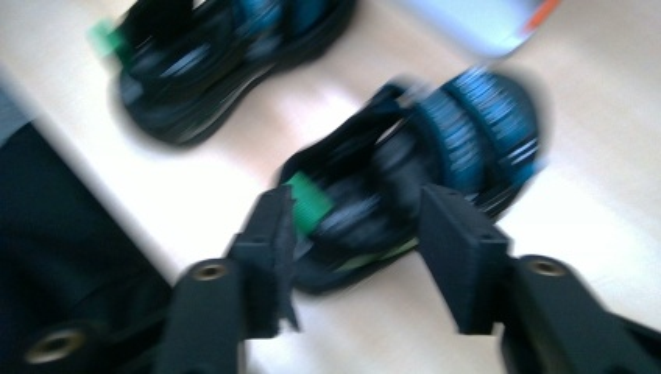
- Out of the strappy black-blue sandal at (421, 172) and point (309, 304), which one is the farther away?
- Point (309, 304) is farther.
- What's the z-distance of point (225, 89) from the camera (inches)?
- The camera is 8.8 in from point (225, 89).
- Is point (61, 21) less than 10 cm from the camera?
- no
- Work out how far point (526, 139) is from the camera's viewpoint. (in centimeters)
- It's 15.0 cm away.
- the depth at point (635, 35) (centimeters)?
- It's about 25.4 cm away.
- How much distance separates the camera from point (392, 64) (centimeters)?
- Approximately 25.2 cm.
